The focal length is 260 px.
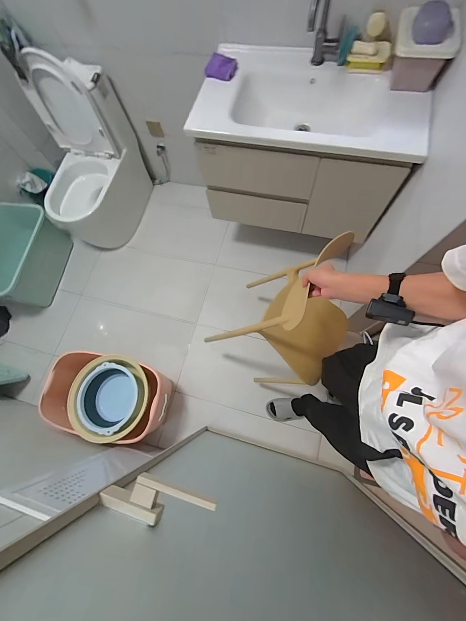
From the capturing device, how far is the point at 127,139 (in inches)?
54.09

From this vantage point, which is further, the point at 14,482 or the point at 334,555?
the point at 14,482

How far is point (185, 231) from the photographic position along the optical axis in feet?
5.60

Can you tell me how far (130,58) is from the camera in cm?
112.5

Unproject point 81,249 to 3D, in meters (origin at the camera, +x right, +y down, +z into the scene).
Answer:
(-0.915, -0.367, 1.570)

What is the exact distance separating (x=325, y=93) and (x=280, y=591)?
1363mm

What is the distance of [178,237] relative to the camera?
1.69m

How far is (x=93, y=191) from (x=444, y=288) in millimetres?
1700

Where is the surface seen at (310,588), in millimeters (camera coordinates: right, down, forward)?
(122, 438, 409)

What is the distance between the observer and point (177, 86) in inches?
47.56

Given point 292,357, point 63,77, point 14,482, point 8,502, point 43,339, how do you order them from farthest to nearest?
point 43,339
point 63,77
point 292,357
point 14,482
point 8,502

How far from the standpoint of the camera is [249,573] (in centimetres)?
42.0

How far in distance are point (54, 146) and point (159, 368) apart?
141.6 cm

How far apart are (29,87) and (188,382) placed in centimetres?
151.2

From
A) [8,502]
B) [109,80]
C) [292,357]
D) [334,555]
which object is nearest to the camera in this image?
[334,555]

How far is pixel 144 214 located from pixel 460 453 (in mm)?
1869

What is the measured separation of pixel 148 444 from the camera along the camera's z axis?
1.29 metres

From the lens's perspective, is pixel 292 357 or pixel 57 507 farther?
pixel 292 357

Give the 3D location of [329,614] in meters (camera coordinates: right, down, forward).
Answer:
(0.140, 0.441, 0.376)

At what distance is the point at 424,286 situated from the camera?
0.43 meters

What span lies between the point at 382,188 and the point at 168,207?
4.381 ft

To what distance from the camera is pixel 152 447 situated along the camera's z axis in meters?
1.29
